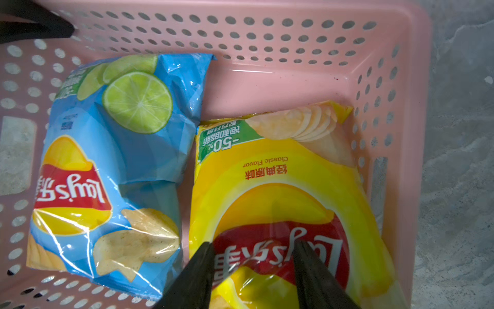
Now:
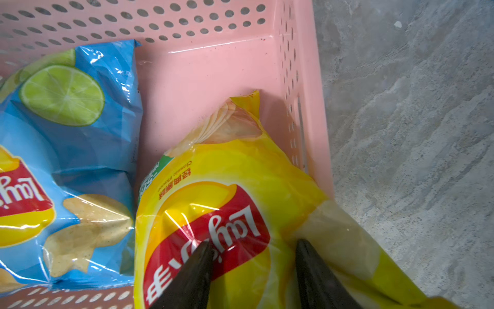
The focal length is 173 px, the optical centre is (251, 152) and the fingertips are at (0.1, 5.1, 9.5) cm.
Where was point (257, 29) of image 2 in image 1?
[335, 69]
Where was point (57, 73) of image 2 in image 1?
[138, 79]
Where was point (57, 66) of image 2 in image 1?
[139, 73]
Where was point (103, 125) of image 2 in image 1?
[166, 135]
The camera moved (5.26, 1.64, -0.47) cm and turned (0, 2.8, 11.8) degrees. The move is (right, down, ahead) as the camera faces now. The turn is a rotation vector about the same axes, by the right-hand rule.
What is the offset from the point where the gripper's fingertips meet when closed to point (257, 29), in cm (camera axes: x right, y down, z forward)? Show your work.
In image 1: (335, 69)
Lens distortion: small
Without the rotation = (335, 69) rotated by (0, -2.8, -11.8) degrees = (307, 56)
Parallax in x = 307 - 257 = 50 px
Pixels from centre = 307 - 251 = 56 px
Depth = (focal length × move right - pixels from centre × move ahead) / parallax = (173 × 5.26 - 56 × (-0.47)) / 50 = (909.98 - (-26.32)) / 50 = 936.3 / 50 = 18.7 cm
Right of the camera ≈ 0.6 cm
Down from the camera ≈ -12.4 cm
Offset = (right, down, depth) - fingertips = (0.6, -12.4, 18.7) - (0.1, 5.1, 9.5) = (0.5, -17.5, 9.2) cm
Between the fingers? no
